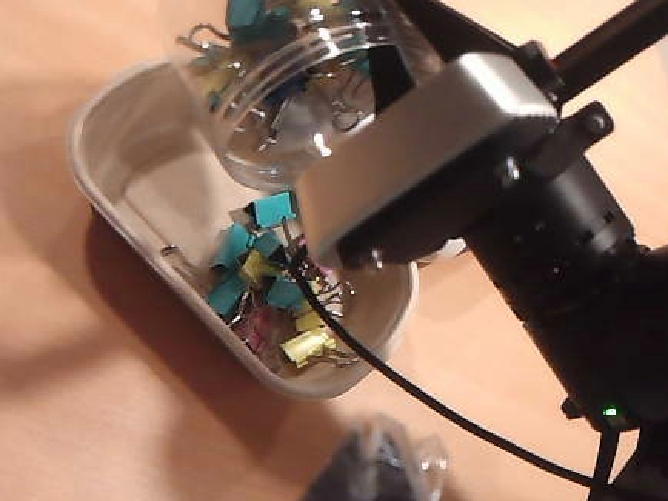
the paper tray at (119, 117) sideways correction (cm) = left 14.8
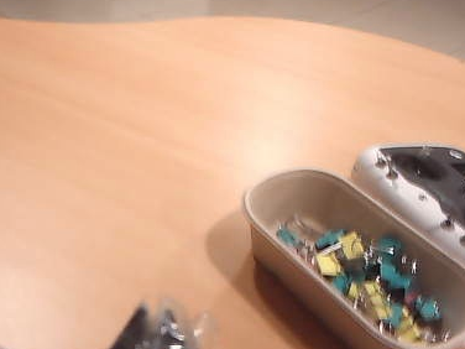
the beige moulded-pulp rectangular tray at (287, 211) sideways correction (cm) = right 7.9
